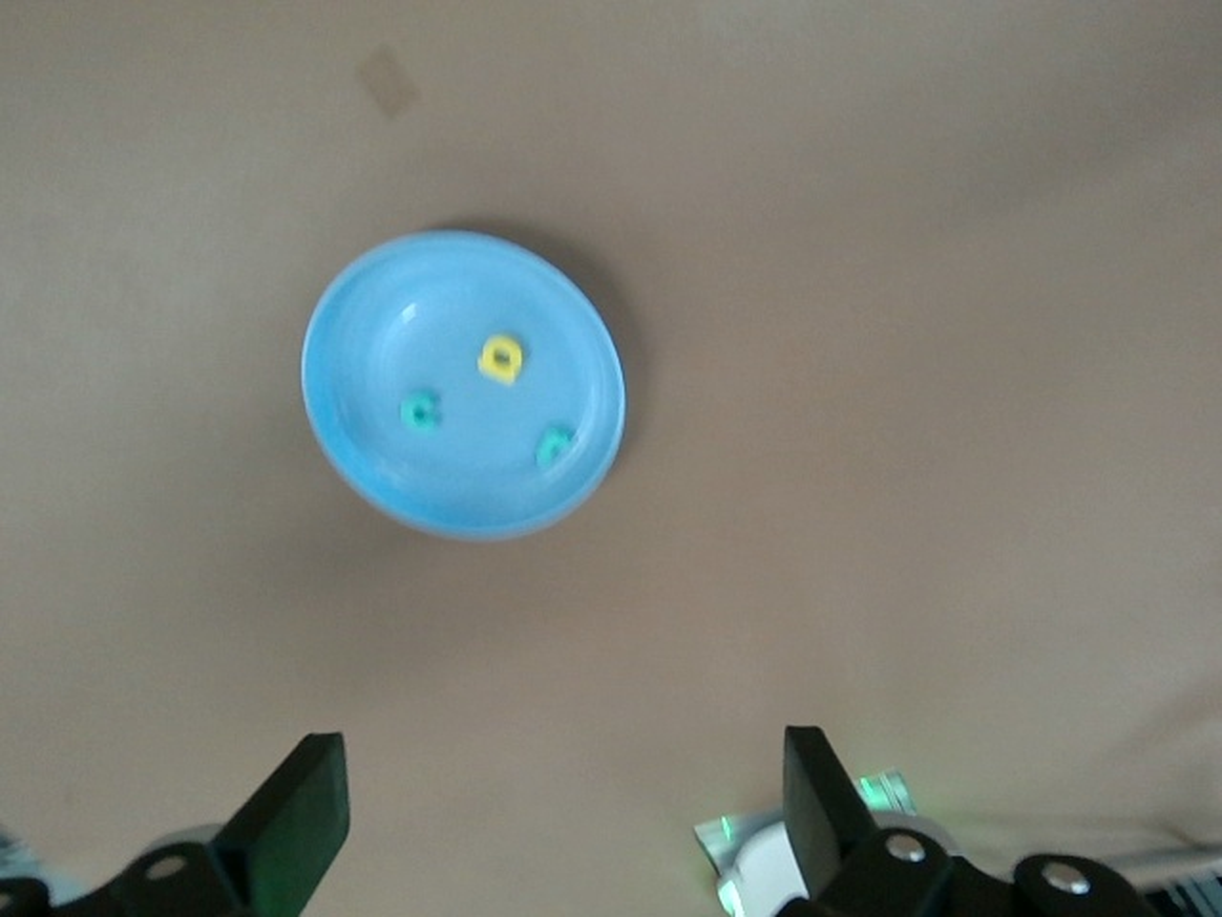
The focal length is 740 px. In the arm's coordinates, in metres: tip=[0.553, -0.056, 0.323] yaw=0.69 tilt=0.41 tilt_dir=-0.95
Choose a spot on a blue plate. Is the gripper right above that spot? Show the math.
Blue plate: pixel (464, 377)
Where the gripper would land: (612, 313)
Gap right in the image ≈ -0.094 m
Gap up in the image ≈ -0.038 m
Image right, in the arm's axes = (cos(yaw), sin(yaw)) = (cos(0.69), sin(0.69)) = (0.771, 0.637)
Image up, in the arm's axes = (-sin(yaw), cos(yaw)) = (-0.637, 0.771)
Move = gap right · image right + gap up · image up = -0.094 · (0.771, 0.637) + (-0.038) · (-0.637, 0.771) = (-0.048, -0.089) m
New position = tip + move = (0.553, -0.056) + (-0.048, -0.089) = (0.505, -0.145) m
Length of the move = √((-0.048)² + (-0.089)²) = 0.101 m
Lined up (within 0.02 m)? 0.101 ≥ 0.02, so no
